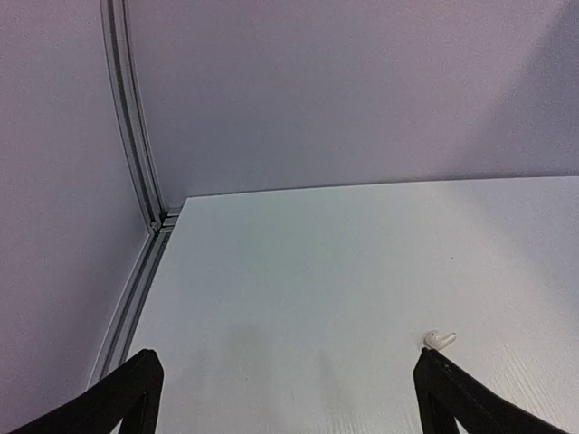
Q1. Where along the depth axis is the point at column 106, row 222, counting from the camera? Answer in a sentence.
A1. Relative to the camera, the point at column 106, row 222 sits at a depth of 35.2 cm.

Q2. Which is at a greater distance from the camera, the point at column 406, row 359 or the point at column 479, row 110? Answer in a sentence.
A2. Between the point at column 406, row 359 and the point at column 479, row 110, the more distant from the lens is the point at column 479, row 110.

Q3. Looking at this photo, what's the depth of the point at column 371, row 133? Answer in a sentence.
A3. Along the camera's viewing axis, the point at column 371, row 133 is 46.6 cm out.

Q4. Which of these two is further from the camera: the point at column 68, row 146, the point at column 201, row 117? Answer in a sentence.
A4. Comparing the point at column 68, row 146 with the point at column 201, row 117, the object at greater depth is the point at column 201, row 117.

Q5. Check: the point at column 365, row 348 nearer than 40 cm to camera?
A5. Yes.

Q6. Using depth, how far is the point at column 406, row 359 from the point at column 479, row 110? Answer in a sentence.
A6. Measured in 3D, the distance from the point at column 406, row 359 to the point at column 479, row 110 is 44.4 cm.

Q7. How far is the point at column 371, row 133 from the point at column 201, row 117? Answer in a sentence.
A7. The vector from the point at column 371, row 133 to the point at column 201, row 117 has a length of 26.5 cm.

